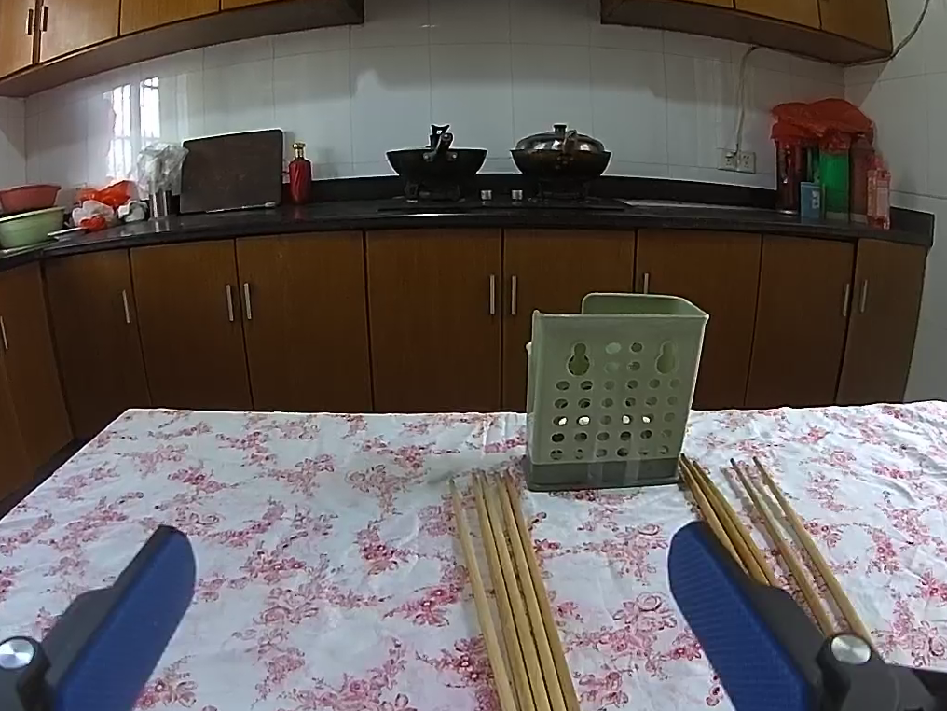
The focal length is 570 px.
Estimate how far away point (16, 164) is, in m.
1.896
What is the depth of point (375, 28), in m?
1.792
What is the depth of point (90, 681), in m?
0.067
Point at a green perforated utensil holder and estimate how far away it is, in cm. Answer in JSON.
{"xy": [611, 372], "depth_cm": 39.3}
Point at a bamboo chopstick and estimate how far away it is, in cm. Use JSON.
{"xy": [476, 582], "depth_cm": 32.2}
